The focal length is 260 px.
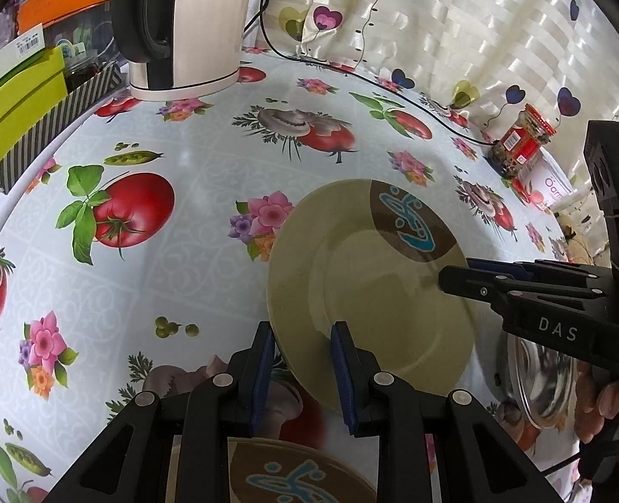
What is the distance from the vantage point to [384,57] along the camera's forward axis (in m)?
0.34

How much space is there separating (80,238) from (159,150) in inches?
3.82

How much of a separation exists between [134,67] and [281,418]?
1.132 ft

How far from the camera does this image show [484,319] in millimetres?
178

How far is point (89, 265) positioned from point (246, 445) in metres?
0.14

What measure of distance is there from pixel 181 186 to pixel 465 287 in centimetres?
20.2

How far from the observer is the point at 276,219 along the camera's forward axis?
0.17 m

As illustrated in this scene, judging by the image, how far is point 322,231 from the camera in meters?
0.14

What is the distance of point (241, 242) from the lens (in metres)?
0.16

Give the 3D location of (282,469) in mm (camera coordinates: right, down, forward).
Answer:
(-11, 94, 84)

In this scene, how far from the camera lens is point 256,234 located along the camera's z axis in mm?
164

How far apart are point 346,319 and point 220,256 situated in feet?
0.27

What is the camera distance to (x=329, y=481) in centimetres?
8.4

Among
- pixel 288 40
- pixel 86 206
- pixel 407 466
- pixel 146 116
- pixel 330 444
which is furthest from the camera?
pixel 288 40

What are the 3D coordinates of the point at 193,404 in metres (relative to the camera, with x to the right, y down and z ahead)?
(-0.033, 0.043, 0.060)

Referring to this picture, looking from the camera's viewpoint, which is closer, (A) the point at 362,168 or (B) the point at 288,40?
(A) the point at 362,168

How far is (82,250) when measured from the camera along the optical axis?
12.6 cm

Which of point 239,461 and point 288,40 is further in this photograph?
point 288,40

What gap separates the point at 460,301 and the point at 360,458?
0.12 m

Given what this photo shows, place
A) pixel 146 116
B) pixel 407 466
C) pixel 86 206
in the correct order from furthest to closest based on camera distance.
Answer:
1. pixel 146 116
2. pixel 86 206
3. pixel 407 466

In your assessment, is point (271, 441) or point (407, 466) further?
point (271, 441)

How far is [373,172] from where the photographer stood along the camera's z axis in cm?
22.6

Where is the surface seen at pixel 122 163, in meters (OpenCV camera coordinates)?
(-0.153, -0.076, 0.167)
